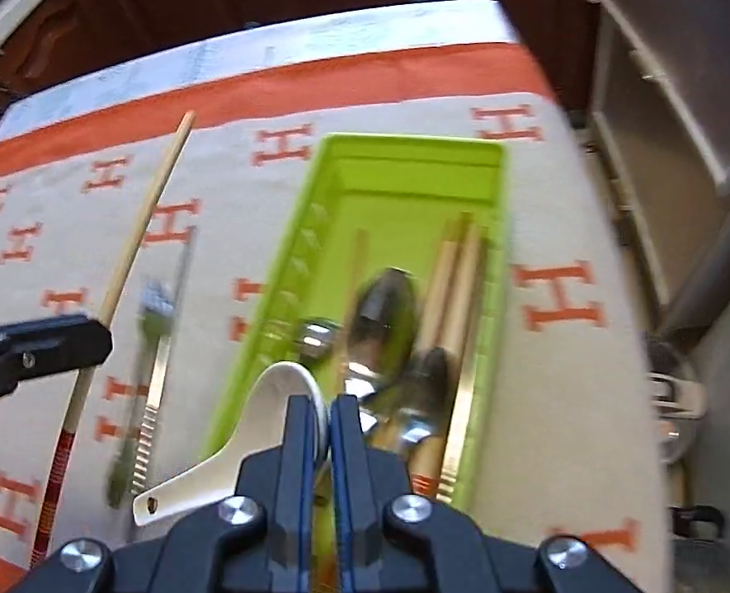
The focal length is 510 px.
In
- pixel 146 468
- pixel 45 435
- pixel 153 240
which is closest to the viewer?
pixel 146 468

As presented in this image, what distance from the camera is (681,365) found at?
750mm

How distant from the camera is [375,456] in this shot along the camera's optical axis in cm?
10.0

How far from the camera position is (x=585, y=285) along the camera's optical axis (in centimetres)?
27.8

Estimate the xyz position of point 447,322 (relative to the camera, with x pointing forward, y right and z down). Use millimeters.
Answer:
(272, 45, 14)

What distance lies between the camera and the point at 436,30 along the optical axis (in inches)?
17.65

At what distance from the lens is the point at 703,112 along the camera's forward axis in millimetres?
575

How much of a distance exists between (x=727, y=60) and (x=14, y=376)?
76.9cm

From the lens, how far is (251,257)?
33.0 cm

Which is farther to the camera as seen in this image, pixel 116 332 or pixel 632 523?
pixel 116 332

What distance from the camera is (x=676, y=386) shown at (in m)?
0.71

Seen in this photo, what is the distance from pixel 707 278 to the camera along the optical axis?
0.66 m

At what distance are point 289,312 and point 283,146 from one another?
16.7cm

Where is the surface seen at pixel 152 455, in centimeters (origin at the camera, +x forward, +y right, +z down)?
(26.7, -12.3, 9.5)

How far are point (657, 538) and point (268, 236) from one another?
300 mm

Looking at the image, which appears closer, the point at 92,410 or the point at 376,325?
the point at 376,325

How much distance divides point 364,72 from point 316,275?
0.22 metres
